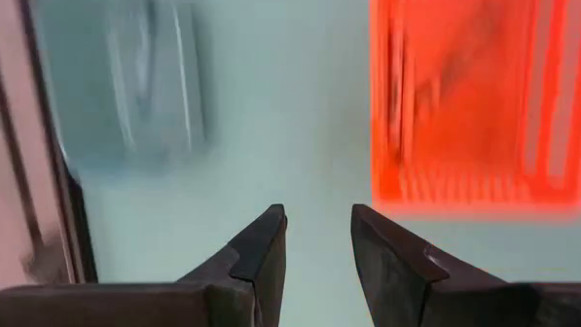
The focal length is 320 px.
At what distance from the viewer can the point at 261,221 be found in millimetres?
91

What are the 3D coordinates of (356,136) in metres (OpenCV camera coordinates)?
(0.054, -0.022, 0.260)

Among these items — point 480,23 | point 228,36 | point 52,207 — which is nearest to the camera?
point 480,23

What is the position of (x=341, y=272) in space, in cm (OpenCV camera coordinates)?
(4.7, 10.1, 29.3)

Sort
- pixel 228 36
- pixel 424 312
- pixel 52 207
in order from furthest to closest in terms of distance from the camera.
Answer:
pixel 52 207
pixel 228 36
pixel 424 312

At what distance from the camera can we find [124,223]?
0.34 m

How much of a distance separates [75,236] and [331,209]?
0.944 feet

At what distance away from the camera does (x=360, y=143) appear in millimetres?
261

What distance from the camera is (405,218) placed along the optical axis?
264 millimetres

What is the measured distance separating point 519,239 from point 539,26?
0.514 feet

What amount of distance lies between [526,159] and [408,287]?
223mm

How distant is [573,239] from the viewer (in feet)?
0.78

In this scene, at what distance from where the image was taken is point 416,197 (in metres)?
0.22

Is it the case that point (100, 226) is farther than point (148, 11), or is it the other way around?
point (100, 226)

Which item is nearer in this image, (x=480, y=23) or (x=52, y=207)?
(x=480, y=23)

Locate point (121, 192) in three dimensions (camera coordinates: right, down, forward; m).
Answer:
(-0.179, 0.030, 0.330)

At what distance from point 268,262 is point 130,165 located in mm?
260

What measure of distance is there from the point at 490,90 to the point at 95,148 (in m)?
0.33

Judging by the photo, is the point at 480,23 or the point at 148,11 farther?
the point at 148,11

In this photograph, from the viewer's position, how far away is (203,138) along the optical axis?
0.30m

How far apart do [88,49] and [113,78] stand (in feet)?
0.10

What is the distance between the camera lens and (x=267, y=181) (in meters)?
0.29

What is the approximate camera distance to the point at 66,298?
3.5cm
